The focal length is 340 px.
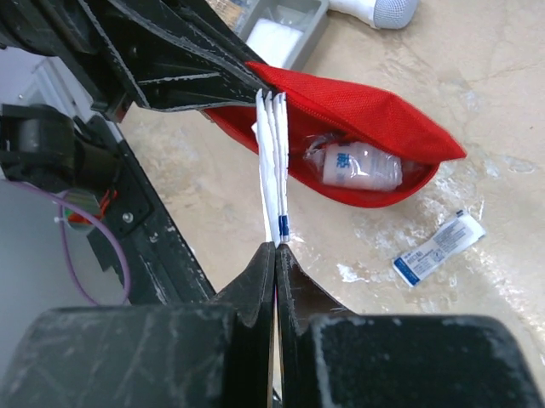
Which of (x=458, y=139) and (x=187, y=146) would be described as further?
(x=187, y=146)

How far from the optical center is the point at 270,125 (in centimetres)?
16.1

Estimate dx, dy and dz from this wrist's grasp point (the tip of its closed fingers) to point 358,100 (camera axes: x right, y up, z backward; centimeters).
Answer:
(4.2, 7.4, -2.4)

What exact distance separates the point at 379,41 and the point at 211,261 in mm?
320

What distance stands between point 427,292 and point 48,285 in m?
0.523

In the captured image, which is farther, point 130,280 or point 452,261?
point 130,280

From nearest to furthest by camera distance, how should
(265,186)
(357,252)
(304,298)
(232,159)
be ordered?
1. (304,298)
2. (265,186)
3. (357,252)
4. (232,159)

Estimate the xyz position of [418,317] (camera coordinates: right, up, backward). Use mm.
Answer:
(14, -11, -33)

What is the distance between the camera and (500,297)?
0.965ft

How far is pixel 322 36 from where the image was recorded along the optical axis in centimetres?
39.7

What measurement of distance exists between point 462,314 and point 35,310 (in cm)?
62.3

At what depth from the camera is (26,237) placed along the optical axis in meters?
0.533

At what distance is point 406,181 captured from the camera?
0.705 ft

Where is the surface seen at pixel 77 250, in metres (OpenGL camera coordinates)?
(-0.297, -0.060, -0.487)

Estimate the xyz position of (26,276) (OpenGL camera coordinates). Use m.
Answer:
(-0.396, -0.106, -0.519)

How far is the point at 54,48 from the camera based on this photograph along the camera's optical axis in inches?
6.30

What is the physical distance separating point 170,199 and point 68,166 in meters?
0.123

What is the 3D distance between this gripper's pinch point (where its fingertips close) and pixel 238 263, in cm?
25.4

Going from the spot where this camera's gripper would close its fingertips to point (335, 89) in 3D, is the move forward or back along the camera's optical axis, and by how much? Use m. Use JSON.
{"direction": "forward", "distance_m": 0.024}

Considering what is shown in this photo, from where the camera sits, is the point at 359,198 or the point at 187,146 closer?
the point at 359,198

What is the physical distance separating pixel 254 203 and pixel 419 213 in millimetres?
182

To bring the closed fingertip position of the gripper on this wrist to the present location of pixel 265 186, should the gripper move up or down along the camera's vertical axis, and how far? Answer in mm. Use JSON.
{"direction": "up", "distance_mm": 28}

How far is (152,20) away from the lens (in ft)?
0.506

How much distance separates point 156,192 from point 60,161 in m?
0.120

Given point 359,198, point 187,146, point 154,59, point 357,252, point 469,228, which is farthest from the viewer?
point 187,146

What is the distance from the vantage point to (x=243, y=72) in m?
0.182

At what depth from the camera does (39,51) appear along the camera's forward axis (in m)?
0.182
